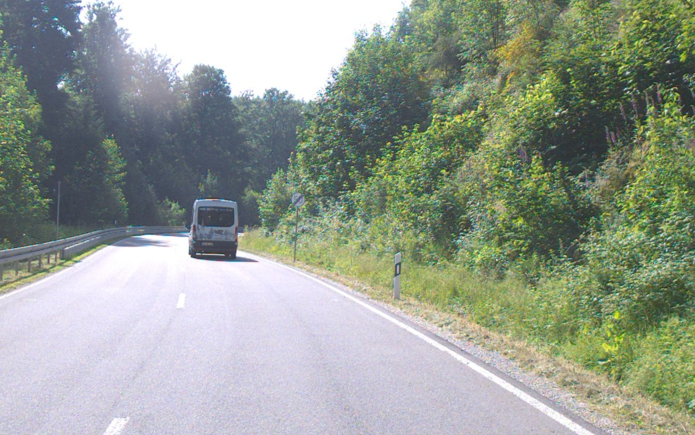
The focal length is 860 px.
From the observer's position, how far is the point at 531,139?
23507 millimetres

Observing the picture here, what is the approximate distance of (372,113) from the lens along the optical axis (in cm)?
4784

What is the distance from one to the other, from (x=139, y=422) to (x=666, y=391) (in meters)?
5.97

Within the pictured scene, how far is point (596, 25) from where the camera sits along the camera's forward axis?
93.9 ft

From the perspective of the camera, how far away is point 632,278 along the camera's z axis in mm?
12048

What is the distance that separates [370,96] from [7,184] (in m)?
21.3

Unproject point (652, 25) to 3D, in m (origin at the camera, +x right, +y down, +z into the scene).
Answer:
(7.52, -4.51, 21.72)

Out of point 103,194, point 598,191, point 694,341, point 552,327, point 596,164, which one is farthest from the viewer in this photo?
point 103,194

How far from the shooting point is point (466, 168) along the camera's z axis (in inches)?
1061

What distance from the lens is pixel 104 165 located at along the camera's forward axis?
252ft

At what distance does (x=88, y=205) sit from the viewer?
244ft

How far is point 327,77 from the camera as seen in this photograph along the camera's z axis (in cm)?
5236

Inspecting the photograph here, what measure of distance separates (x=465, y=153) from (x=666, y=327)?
55.4 feet

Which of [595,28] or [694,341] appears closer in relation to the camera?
[694,341]

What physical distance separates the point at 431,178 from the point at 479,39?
657 inches

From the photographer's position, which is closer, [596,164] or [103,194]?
[596,164]

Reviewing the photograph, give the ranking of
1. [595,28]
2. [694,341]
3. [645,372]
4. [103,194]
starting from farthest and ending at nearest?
[103,194] > [595,28] > [645,372] > [694,341]

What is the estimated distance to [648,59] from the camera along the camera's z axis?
2086 cm

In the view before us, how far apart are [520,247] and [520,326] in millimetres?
5913

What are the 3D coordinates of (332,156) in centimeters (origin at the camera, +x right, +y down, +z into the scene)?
(-90, -339, 4990)

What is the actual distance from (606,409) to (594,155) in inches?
602

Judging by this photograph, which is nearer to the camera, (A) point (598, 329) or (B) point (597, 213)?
(A) point (598, 329)

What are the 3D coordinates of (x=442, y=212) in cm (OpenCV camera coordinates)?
(286, -14, 2598)
